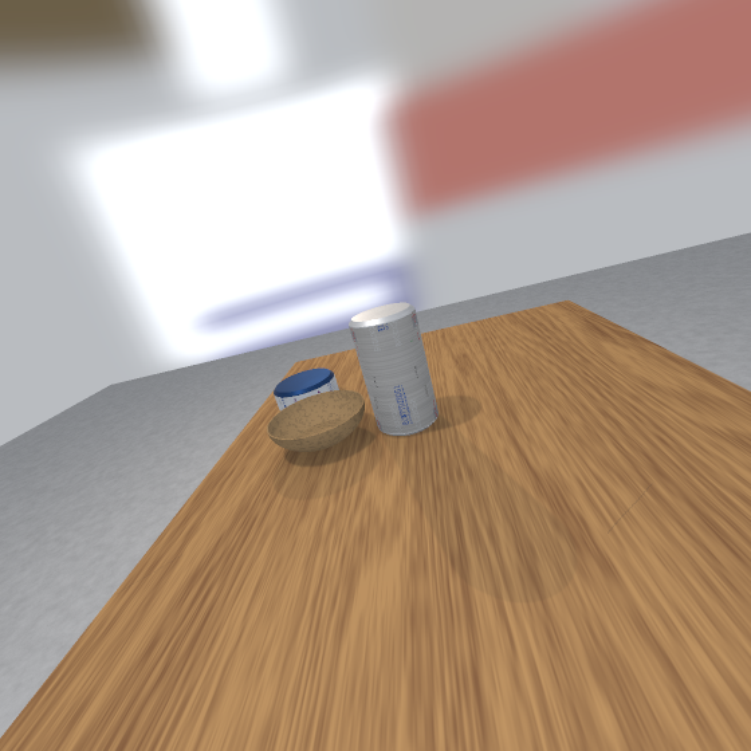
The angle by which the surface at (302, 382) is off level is 1°.
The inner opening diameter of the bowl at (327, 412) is 10.5 cm.
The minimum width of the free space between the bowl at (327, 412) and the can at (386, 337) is 0.7 cm.
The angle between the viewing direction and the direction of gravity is 70°.
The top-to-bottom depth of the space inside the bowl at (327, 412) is 2.8 cm.
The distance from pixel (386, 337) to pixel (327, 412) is 15.2 cm.
